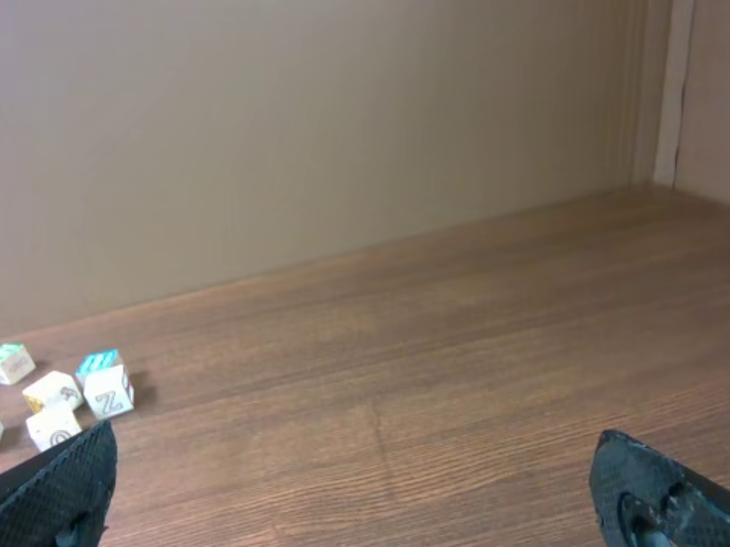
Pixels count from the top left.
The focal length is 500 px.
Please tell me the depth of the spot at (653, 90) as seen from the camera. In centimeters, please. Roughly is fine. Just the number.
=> 67
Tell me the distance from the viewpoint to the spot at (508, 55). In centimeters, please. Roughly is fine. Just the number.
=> 61
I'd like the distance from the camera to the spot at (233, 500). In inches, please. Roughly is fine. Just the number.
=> 12
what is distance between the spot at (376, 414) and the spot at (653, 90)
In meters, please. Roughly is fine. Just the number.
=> 0.60
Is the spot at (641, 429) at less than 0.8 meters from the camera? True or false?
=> true
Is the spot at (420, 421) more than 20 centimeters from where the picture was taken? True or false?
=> true
